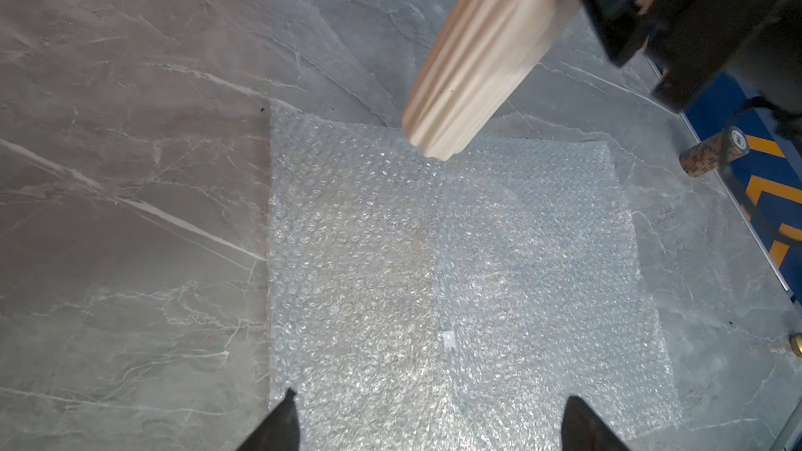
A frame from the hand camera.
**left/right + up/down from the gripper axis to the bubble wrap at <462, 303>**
right 2.3 centimetres, down 13.2 centimetres

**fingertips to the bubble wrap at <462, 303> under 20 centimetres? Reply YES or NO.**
NO

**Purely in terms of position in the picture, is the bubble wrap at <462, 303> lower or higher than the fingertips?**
higher

